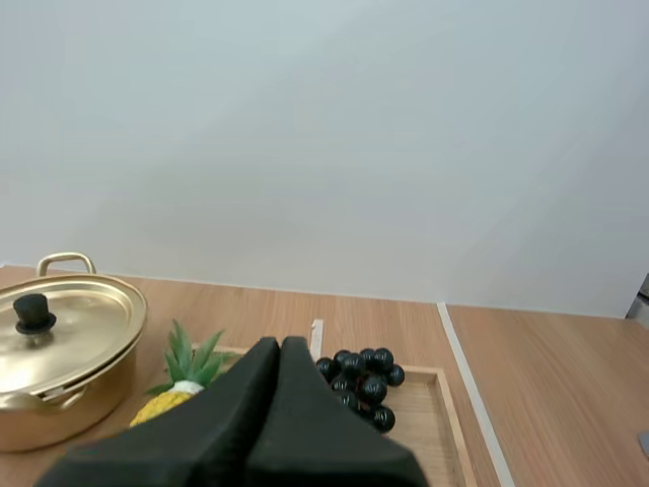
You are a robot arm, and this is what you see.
(1) Can you see the grapes? (Y/N)
Solution: Y
(2) Depth of the spot at pixel (371, 166) from the viewer in centimetres? Digits only.
Solution: 45.6
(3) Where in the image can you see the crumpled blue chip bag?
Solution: Not in this picture
